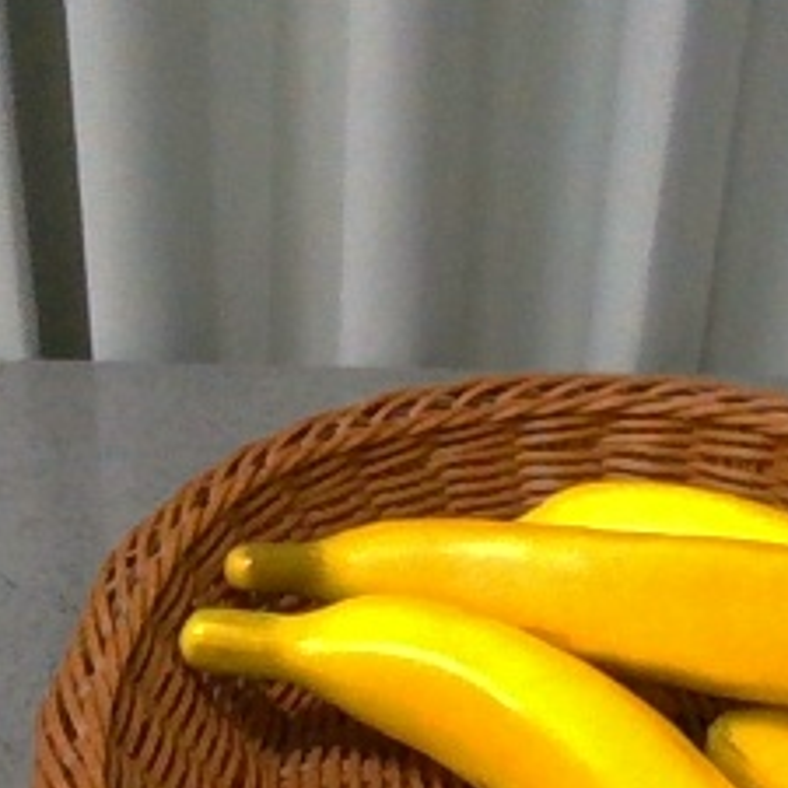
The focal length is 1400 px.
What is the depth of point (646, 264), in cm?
61.4
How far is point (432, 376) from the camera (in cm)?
62.2
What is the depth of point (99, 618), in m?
0.315
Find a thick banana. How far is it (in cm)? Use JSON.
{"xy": [744, 621], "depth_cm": 30.5}
